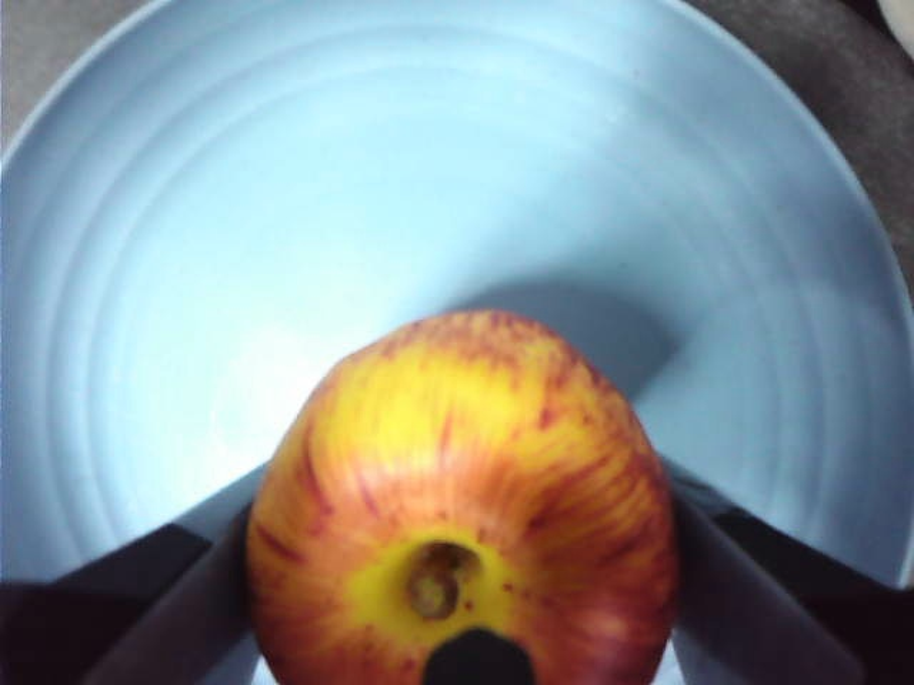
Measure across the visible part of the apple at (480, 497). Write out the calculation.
Real span ≈ 5.9 cm
Endpoints: (256, 497), (669, 497)
Span in pixels = 669 - 256 = 413 px
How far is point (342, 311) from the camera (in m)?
0.148
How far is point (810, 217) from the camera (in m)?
0.126
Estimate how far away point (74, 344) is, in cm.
14.6
